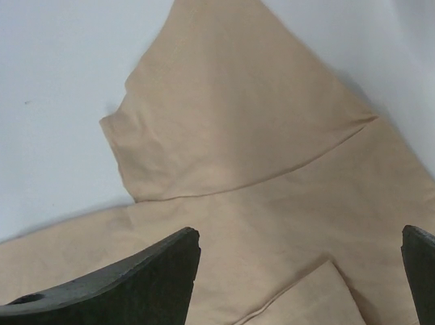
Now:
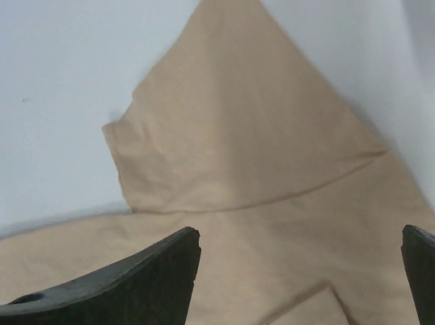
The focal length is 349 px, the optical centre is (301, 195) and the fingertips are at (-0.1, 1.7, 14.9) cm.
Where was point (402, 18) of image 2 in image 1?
out of view
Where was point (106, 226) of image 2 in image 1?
[112, 218]
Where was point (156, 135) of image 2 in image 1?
[151, 124]
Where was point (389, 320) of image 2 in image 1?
[391, 289]
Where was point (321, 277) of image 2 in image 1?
[321, 250]
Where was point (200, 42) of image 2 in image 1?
[185, 27]
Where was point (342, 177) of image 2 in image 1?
[334, 147]
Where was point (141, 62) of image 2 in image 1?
[131, 53]
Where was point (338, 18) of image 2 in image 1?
out of view
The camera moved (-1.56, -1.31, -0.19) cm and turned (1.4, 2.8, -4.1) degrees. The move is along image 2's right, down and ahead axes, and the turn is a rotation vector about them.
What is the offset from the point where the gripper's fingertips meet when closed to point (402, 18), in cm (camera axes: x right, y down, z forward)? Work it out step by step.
Same point in image 1: out of view, so can't triangulate
Depth by eye ≈ 22.6 cm
Right of the camera ≈ 6.6 cm
Down from the camera ≈ -11.6 cm
Offset = (right, down, depth) - fingertips = (6.6, -11.6, 22.6) - (-0.1, 1.7, 14.9) = (6.7, -13.3, 7.7) cm
Between the fingers? no
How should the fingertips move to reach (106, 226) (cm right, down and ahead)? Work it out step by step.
Same point in image 1: (112, 218)
Lens distortion: small
Corrected for the turn = (112, 218) rotated by (-1.4, -2.8, 4.1) degrees = (88, 213)
Parallax in x = 88 - 106 = -18 px
Pixels from centre = 88 - 301 = -213 px
Depth = (focal length · move right - pixels from centre · move ahead) / parallax = (349 · (-1.56) - (-213) · (-0.19)) / (-18) = (-544.44 - 40.47) / (-18) = -584.91 / (-18) = 32.5 cm
Right of the camera ≈ -18.4 cm
Down from the camera ≈ 2.9 cm
Offset = (right, down, depth) - fingertips = (-18.4, 2.9, 32.5) - (-0.1, 1.7, 14.9) = (-18.3, 1.2, 17.6) cm
Between the fingers? no
